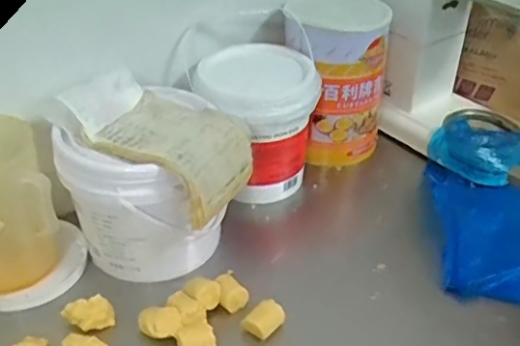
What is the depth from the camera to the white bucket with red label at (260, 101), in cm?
93.3
